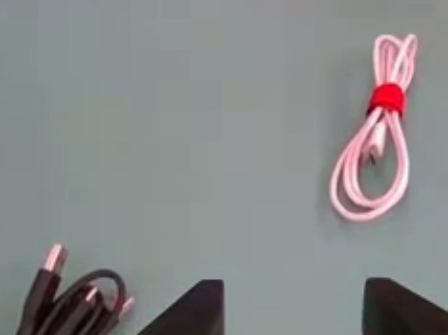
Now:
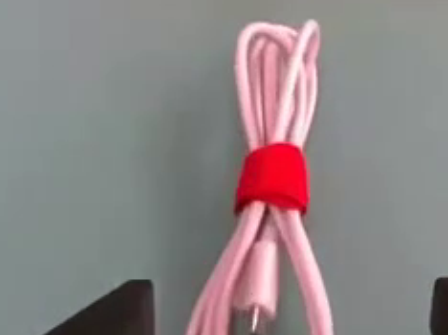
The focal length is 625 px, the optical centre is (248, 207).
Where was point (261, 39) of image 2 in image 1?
[386, 42]
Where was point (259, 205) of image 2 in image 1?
[379, 108]
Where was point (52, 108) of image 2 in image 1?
[276, 68]
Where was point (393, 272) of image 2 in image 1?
[442, 153]
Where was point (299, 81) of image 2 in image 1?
[404, 62]
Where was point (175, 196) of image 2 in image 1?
[335, 110]
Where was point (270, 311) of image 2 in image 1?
[379, 150]
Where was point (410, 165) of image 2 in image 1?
out of view
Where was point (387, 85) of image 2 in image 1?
out of view
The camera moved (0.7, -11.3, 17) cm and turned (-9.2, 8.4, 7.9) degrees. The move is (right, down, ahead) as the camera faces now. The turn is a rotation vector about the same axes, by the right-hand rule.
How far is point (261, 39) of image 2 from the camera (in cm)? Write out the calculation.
In image 1: (386, 42)
Lens distortion: small
Corrected for the turn = (386, 42) rotated by (9.2, -8.4, -7.9) degrees = (266, -79)
Disparity in y = -79 - 39 = -118 px
Pixels from centre = -79 - 207 = -286 px
Depth = (focal length × move down - pixels from centre × move ahead) / disparity = (625 × (-11.3) - (-286) × 17) / (-118) = (-7062.5 - (-4862)) / (-118) = -2200.5 / (-118) = 18.6 cm
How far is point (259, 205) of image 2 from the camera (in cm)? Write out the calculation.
In image 1: (379, 108)
Lens distortion: small
Corrected for the turn = (379, 108) rotated by (9.2, -8.4, -7.9) degrees = (267, -7)
Disparity in y = -7 - 205 = -212 px
Pixels from centre = -7 - 207 = -214 px
Depth = (focal length × move down - pixels from centre × move ahead) / disparity = (625 × (-11.3) - (-214) × 17) / (-212) = (-7062.5 - (-3638)) / (-212) = -3424.5 / (-212) = 16.2 cm
